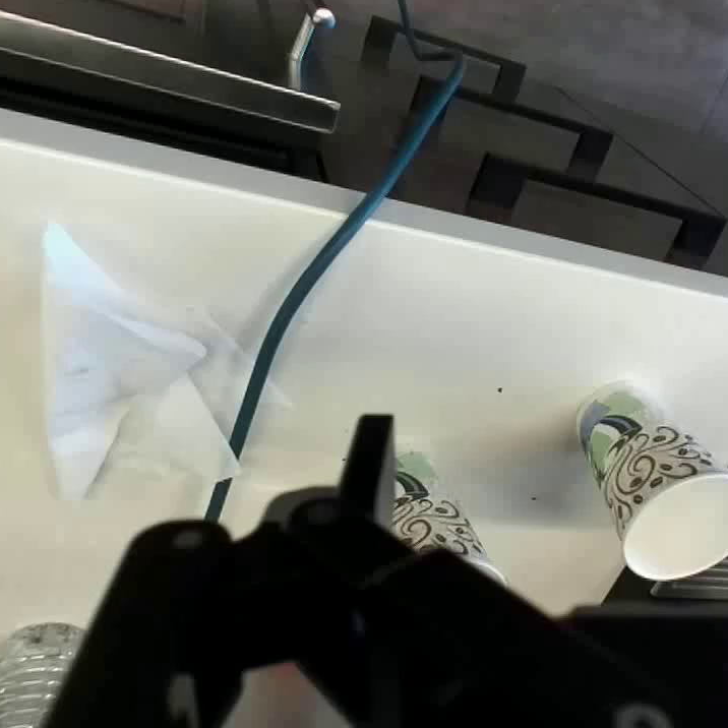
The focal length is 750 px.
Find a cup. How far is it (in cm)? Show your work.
Pixel: (683, 505)
Endpoints: (577, 429), (726, 556)
Apparent span = sqrt((726 - 577)^2 + (556 - 429)^2) = 196 px
True span ≈ 12.5 cm
Distance from the camera = focal length * true span / apparent span = 750 * 12.5 / 196 = 47.8 cm
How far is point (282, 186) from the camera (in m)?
0.405
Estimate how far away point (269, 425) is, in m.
0.466
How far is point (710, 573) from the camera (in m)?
0.607
